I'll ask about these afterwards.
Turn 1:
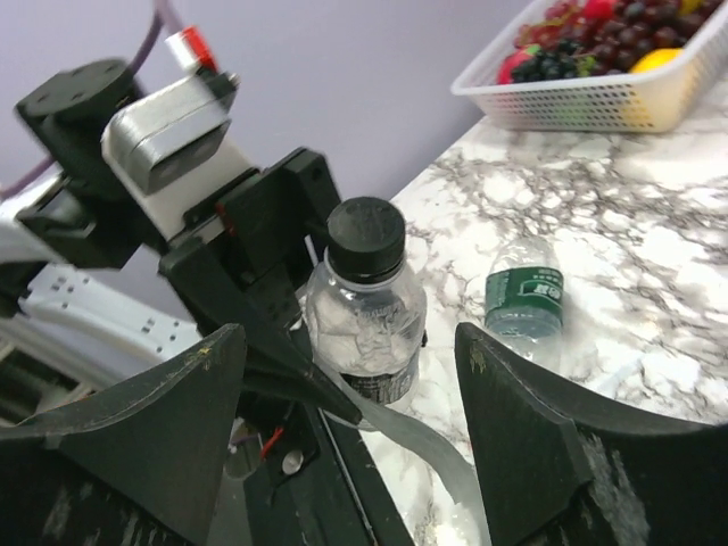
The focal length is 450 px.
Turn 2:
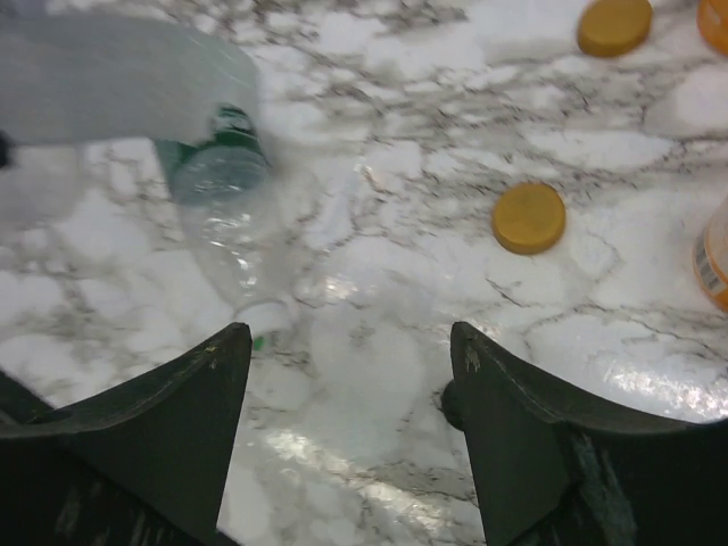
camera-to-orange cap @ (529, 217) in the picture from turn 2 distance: 24.6 centimetres
